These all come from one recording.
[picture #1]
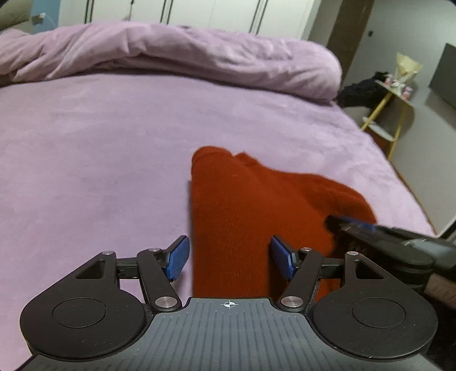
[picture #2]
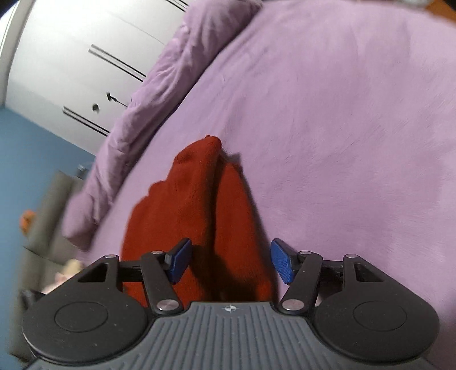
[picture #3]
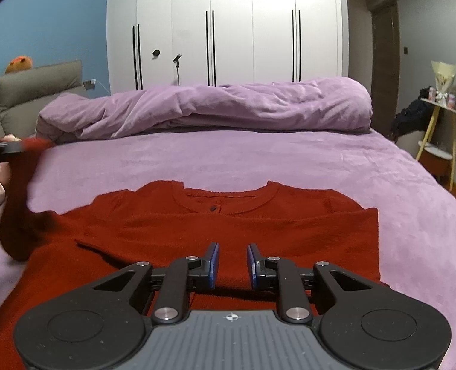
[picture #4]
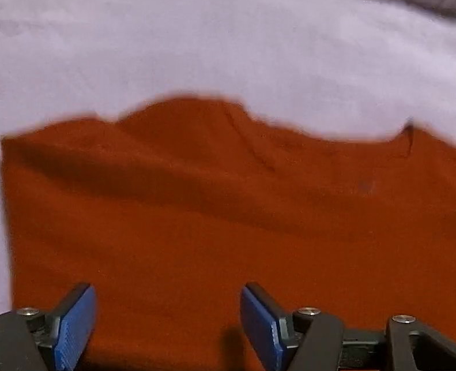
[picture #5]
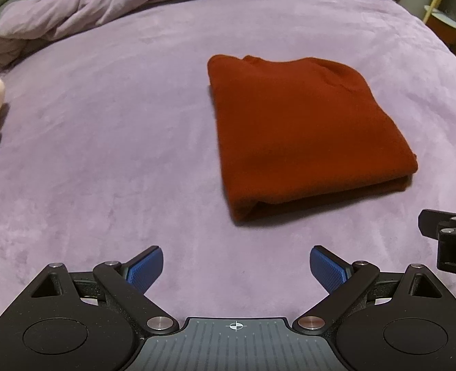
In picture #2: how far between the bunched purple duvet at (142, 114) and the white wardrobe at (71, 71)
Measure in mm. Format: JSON {"value_mm": 1832}
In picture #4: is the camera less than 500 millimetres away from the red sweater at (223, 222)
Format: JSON {"value": true}
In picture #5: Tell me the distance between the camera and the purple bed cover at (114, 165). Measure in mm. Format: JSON {"value_mm": 331}
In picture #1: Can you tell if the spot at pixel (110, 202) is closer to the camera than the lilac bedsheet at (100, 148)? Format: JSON {"value": true}
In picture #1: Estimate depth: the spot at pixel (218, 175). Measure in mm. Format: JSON {"value_mm": 192}
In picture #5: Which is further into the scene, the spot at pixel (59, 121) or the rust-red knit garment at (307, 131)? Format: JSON {"value": "spot at pixel (59, 121)"}
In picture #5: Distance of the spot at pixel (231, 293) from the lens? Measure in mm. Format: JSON {"value_mm": 223}
